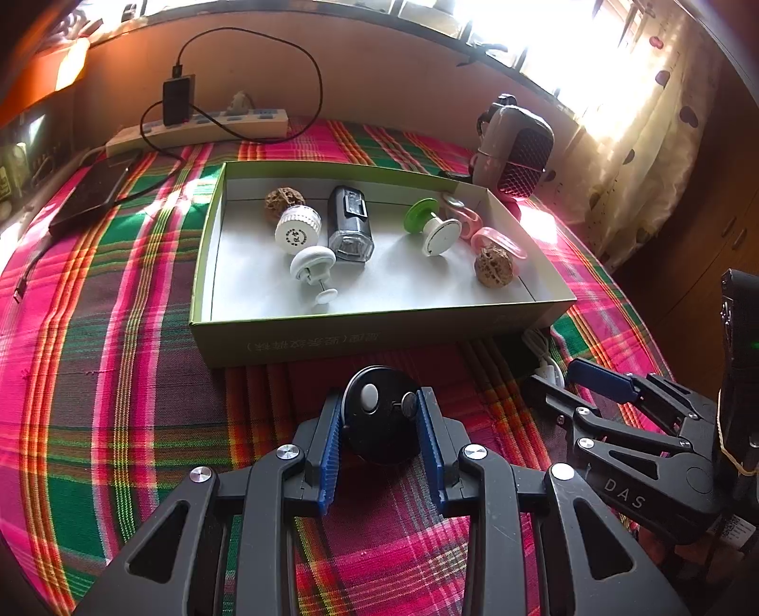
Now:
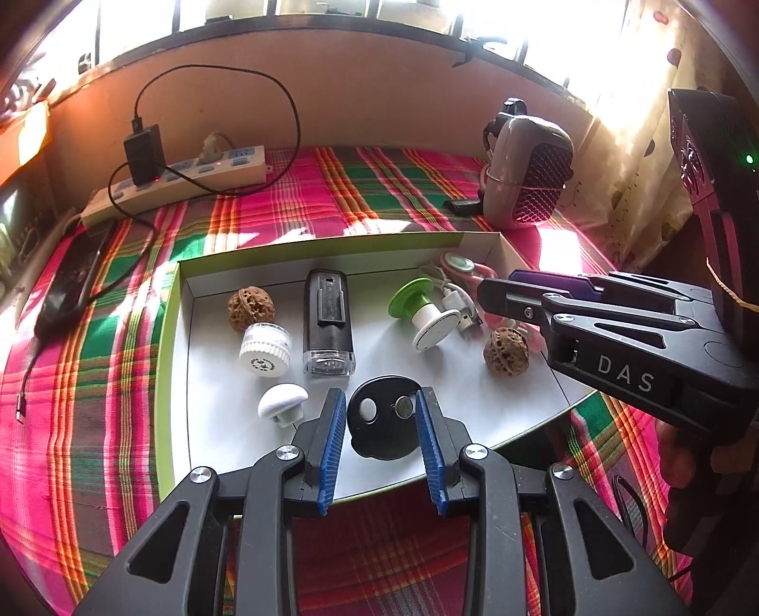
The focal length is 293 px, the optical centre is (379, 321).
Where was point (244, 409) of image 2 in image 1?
[270, 274]
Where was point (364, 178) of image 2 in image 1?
[371, 146]
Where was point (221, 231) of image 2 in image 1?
hidden
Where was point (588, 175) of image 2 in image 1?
[569, 177]
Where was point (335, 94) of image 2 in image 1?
[352, 76]
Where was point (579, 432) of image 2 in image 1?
[559, 345]
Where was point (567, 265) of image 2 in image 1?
[544, 236]
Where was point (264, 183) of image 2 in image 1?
[284, 137]
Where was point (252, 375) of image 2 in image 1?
[281, 251]
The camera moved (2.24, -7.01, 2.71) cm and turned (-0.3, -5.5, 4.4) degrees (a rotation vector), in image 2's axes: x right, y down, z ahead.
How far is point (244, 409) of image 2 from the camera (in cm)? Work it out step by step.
Same point in image 1: (270, 274)
Lens distortion: too large to triangulate
Depth by eye: about 13.9 cm
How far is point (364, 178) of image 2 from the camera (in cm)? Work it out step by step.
Same point in image 1: (371, 146)
Lens distortion: too large to triangulate
Depth by eye: about 32.5 cm
